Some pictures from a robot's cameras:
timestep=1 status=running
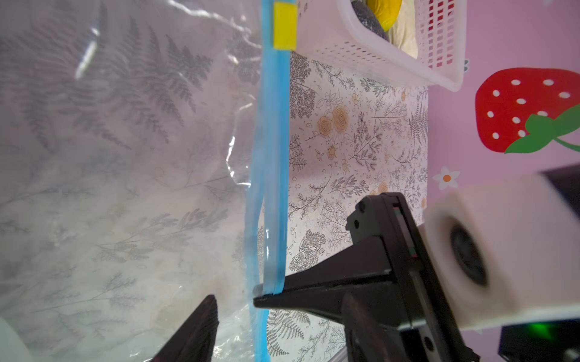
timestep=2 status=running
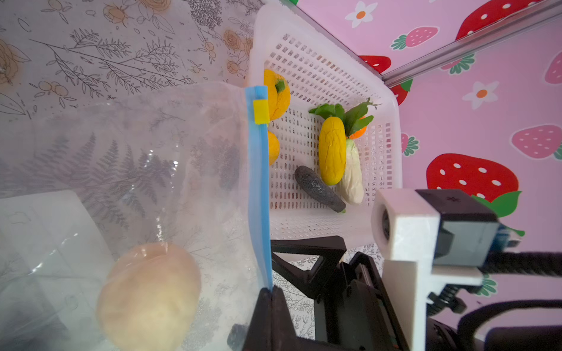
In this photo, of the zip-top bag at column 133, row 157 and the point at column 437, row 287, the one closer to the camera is the point at column 437, row 287.
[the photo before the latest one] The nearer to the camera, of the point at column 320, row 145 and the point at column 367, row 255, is the point at column 367, row 255.
